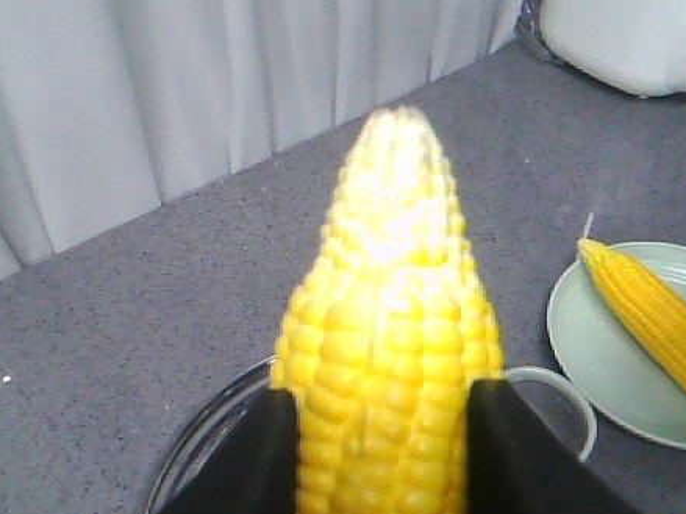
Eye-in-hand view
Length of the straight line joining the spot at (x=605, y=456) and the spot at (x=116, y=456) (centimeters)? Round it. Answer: 35 cm.
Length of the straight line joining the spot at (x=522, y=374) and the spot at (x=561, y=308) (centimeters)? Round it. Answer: 17 cm.
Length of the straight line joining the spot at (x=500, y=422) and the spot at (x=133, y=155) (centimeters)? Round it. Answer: 62 cm.
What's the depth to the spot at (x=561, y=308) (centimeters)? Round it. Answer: 62 cm.
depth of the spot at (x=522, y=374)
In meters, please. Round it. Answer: 0.47 m.
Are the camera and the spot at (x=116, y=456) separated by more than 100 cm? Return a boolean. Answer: False
